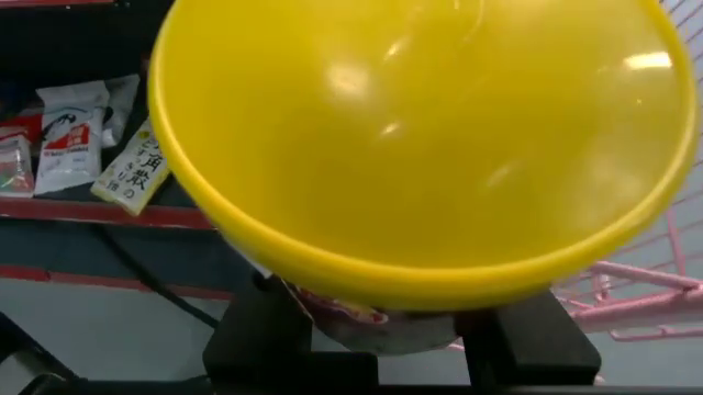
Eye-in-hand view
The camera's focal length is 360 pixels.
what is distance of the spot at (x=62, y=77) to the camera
approximately 81.2 cm
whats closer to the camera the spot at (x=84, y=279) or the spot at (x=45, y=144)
the spot at (x=45, y=144)
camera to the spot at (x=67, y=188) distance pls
approximately 67.4 cm
